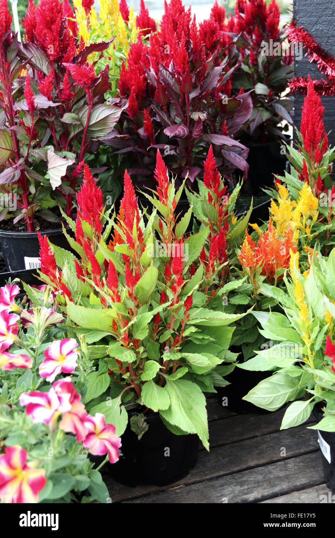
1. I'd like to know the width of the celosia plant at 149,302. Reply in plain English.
The celosia plant at 149,302 measures 29.4cm across.
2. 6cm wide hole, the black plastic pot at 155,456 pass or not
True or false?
false
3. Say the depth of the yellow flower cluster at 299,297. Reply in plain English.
From where the picture was taken, the yellow flower cluster at 299,297 is about 89.6cm away.
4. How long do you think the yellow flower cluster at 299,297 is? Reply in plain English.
Judging from the image, the yellow flower cluster at 299,297 is about 12.6cm long.
